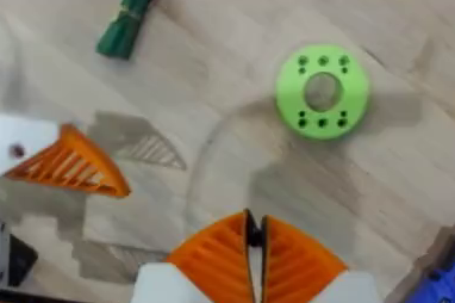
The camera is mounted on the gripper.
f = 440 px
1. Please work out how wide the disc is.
90 mm.
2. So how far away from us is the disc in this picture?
428 mm.
